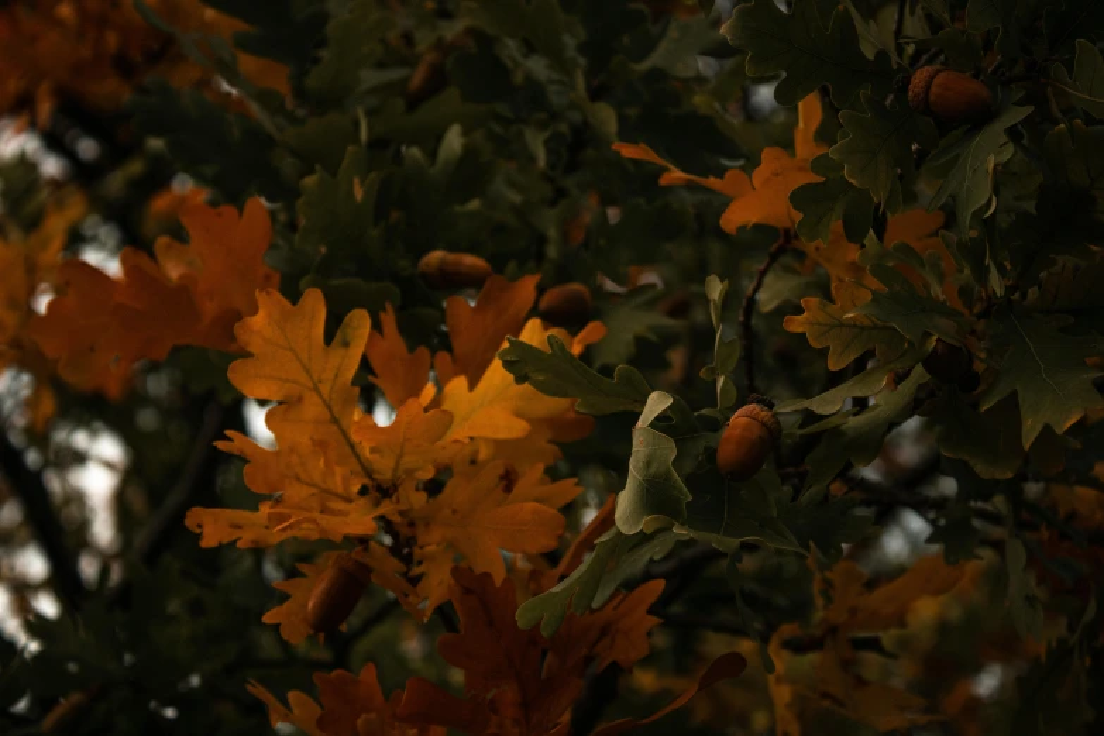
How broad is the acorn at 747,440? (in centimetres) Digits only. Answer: 1.6
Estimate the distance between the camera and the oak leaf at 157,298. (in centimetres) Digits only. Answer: 63.8
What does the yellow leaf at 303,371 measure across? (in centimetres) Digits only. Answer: 4.4
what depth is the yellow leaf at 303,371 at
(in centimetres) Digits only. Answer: 57.7
